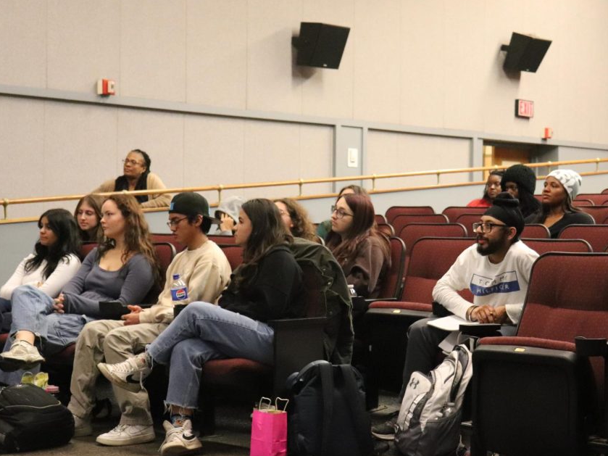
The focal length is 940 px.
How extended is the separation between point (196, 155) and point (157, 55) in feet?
3.45

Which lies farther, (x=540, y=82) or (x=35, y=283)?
(x=540, y=82)

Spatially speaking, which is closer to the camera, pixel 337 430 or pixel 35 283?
pixel 337 430

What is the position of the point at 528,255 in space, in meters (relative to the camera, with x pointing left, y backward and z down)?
(-0.89, -3.74, 0.11)

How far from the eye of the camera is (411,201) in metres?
9.94

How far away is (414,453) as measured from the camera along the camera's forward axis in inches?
136

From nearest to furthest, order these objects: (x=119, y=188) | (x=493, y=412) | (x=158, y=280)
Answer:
(x=493, y=412) → (x=158, y=280) → (x=119, y=188)

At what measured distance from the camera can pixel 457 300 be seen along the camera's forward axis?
3.88 m

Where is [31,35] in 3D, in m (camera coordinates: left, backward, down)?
(2.35, -8.13, -1.66)

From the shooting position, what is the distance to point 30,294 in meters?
4.31

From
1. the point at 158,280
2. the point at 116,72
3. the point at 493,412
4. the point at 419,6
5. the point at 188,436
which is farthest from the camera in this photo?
the point at 419,6

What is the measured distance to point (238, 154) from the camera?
9.80 m

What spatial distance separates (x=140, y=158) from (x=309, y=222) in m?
3.02

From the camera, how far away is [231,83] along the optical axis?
970 centimetres

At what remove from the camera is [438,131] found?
12.0 meters

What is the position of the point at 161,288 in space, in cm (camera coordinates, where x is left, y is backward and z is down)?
(68, -448, 29)

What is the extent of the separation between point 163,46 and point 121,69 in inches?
21.8

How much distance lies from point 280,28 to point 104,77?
232 centimetres

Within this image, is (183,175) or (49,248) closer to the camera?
(49,248)

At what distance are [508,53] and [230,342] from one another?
33.3 feet

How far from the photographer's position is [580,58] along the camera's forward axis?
1423cm

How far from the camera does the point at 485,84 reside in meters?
12.7

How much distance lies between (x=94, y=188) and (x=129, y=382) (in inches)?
197
